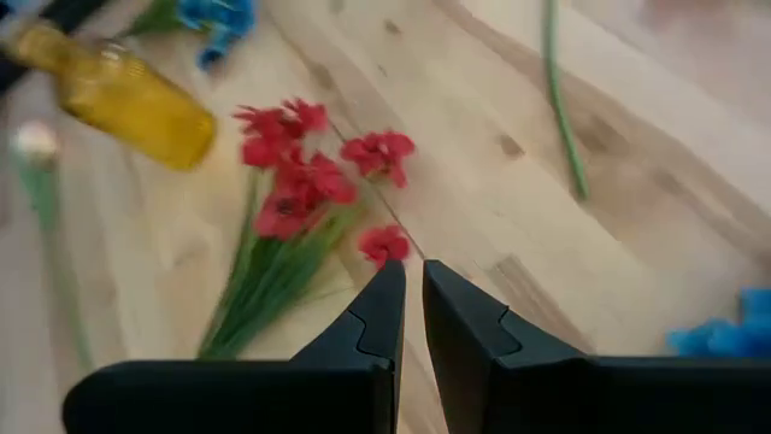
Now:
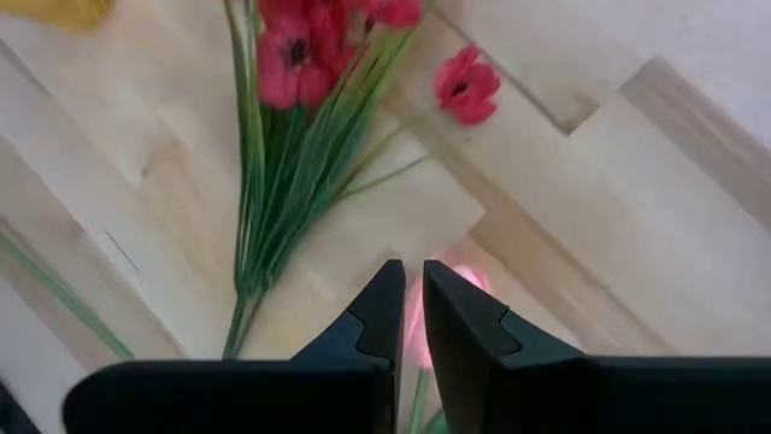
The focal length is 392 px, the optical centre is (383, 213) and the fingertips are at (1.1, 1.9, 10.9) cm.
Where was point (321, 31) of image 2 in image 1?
[299, 196]
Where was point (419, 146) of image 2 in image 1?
[351, 281]
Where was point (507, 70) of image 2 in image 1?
[418, 245]
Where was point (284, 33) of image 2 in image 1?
[281, 195]
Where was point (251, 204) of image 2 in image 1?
[232, 294]
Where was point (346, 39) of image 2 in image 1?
[318, 203]
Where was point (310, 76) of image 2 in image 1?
[289, 221]
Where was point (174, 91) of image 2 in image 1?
[215, 216]
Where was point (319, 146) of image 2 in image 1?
[286, 265]
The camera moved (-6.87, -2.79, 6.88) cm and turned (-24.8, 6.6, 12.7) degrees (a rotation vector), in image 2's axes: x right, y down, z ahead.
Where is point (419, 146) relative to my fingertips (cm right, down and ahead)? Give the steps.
In image 1: (351, 281)
Lens distortion: small
Without the rotation = (351, 281) rotated by (24.8, -6.6, -12.7) degrees = (301, 120)
Parallax in x = 301 − 419 = -118 px
Pixels from centre = 301 − 383 = -82 px
Depth = (focal length × move right − pixels from centre × move ahead) / parallax = (392 × (-6.87) − (-82) × 6.88) / (-118) = (-2693.04 − (-564.16)) / (-118) = -2128.88 / (-118) = 18.0 cm
Right of the camera = (x − centre x) × depth / focal length = (419 − 383) × 18.0 / 392 = 1.7 cm
Down from the camera = (y − centre y) × depth / focal length = (146 − 213) × 18.0 / 392 = -3.1 cm
From the fingertips = (right, down, depth) − fingertips = (1.7, -3.1, 18.0) − (1.1, 1.9, 10.9) = (0.6, -5.0, 7.1) cm
Between the fingers? no
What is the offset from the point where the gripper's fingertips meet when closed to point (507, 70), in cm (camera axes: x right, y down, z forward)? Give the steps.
In image 1: (418, 245)
Lens distortion: small
Without the rotation = (418, 245) rotated by (24.8, -6.6, -12.7) degrees = (360, 67)
Parallax in x = 360 − 507 = -147 px
Pixels from centre = 360 − 383 = -23 px
Depth = (focal length × move right − pixels from centre × move ahead) / parallax = (392 × (-6.87) − (-23) × 6.88) / (-147) = (-2693.04 − (-158.24)) / (-147) = -2534.8 / (-147) = 17.2 cm
Right of the camera = (x − centre x) × depth / focal length = (507 − 383) × 17.2 / 392 = 5.4 cm
Down from the camera = (y − centre y) × depth / focal length = (70 − 213) × 17.2 / 392 = -6.3 cm
From the fingertips = (right, down, depth) − fingertips = (5.4, -6.3, 17.2) − (1.1, 1.9, 10.9) = (4.3, -8.2, 6.3) cm
Between the fingers? no
